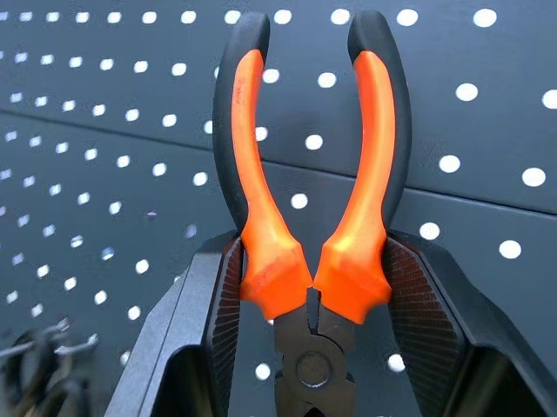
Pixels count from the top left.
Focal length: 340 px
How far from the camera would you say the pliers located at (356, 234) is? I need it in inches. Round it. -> 3 in
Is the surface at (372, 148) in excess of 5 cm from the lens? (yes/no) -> yes
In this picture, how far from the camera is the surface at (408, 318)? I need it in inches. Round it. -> 3 in
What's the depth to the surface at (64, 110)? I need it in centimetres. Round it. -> 19 cm
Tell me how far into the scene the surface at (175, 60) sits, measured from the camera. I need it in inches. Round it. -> 6 in
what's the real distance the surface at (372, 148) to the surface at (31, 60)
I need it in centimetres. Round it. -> 21 cm
